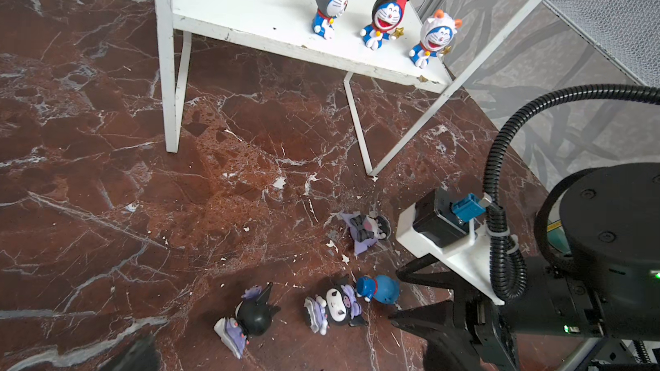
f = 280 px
If the blue toy near 380,288 were shoved sideways into the purple toy near 252,318, which side of the blue toy near 380,288 would take the hit, left or right, as the camera sees it? Format: JSON
=> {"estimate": "left"}
Measured horizontally, which is nearer the left border of the photo: the blue toy near 380,288 or the purple toy near 252,318? Format: JSON
=> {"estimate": "the purple toy"}
